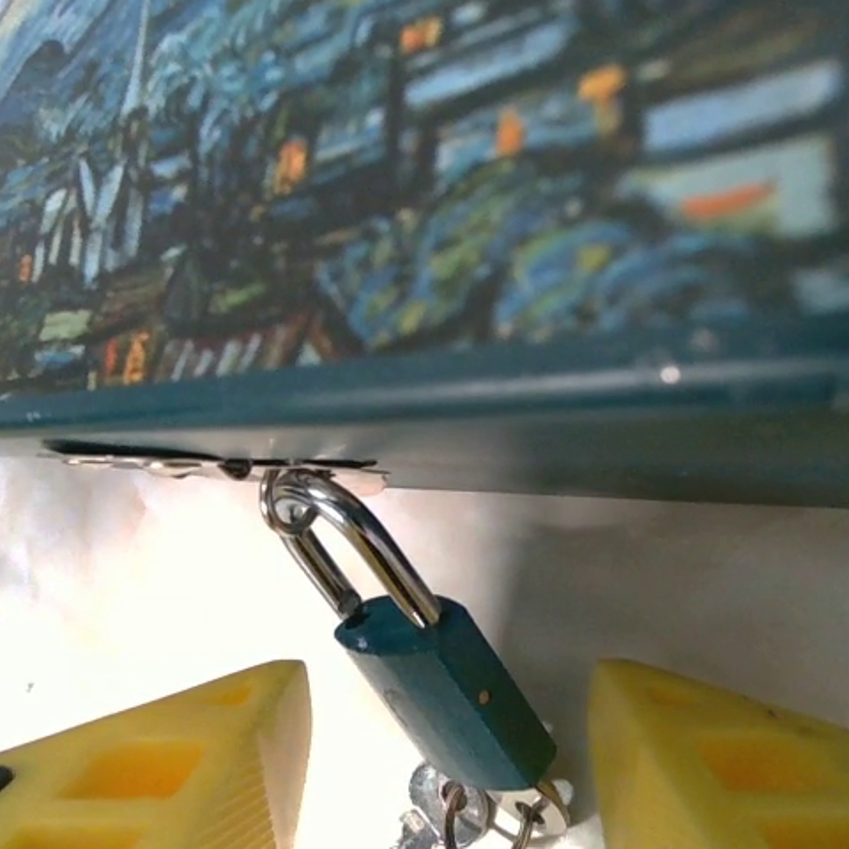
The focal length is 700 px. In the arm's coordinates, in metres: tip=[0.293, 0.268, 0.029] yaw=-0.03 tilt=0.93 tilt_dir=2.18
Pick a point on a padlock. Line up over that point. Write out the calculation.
Padlock: pixel (439, 683)
Spot straight below the gripper: (450, 694)
Gap right in the picture ≈ 0.006 m
Gap up in the picture ≈ 0.002 m
Picture right, in the arm's axes = (cos(yaw), sin(yaw)) = (cos(-0.03), sin(-0.03)) = (1.000, -0.030)
Picture up, in the arm's axes = (-sin(yaw), cos(yaw)) = (0.030, 1.000)
Move = gap right × picture right + gap up × picture up = 0.006 × (1.000, -0.030) + 0.002 × (0.030, 1.000) = (0.006, 0.002) m
New position = tip + move = (0.293, 0.268) + (0.006, 0.002) = (0.299, 0.270) m
Length of the move = √(0.006² + 0.002²) = 0.006 m
Lined up already (within 0.02 m)? 0.006 < 0.02, so yes
